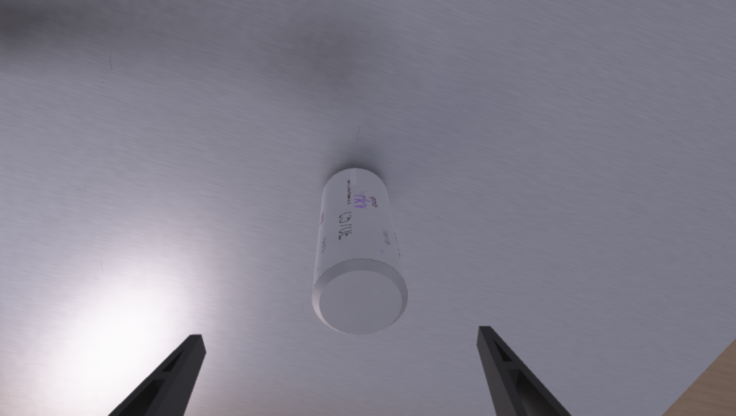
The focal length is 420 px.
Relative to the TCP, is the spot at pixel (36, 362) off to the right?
No

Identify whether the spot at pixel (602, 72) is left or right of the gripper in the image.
Right

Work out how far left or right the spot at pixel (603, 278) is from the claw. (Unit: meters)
Right 0.238 m

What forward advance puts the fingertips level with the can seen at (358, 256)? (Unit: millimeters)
78 mm

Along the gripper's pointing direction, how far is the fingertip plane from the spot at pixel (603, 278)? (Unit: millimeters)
216 mm

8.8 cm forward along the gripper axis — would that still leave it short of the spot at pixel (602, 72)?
Yes

